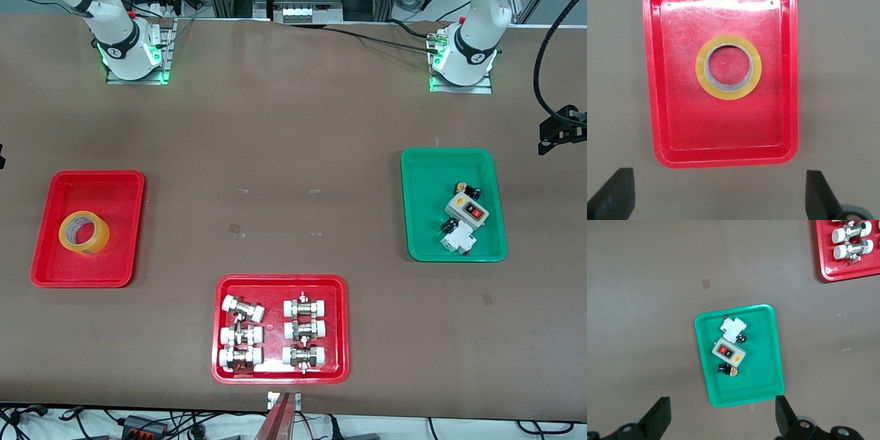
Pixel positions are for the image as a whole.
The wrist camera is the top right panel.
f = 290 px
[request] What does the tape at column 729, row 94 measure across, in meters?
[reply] 0.111 m
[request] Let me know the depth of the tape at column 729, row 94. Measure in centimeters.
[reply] 50.2 cm
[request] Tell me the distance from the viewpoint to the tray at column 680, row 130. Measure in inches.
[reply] 22.0 in
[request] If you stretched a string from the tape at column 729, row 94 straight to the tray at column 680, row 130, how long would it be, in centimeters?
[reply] 13.3 cm
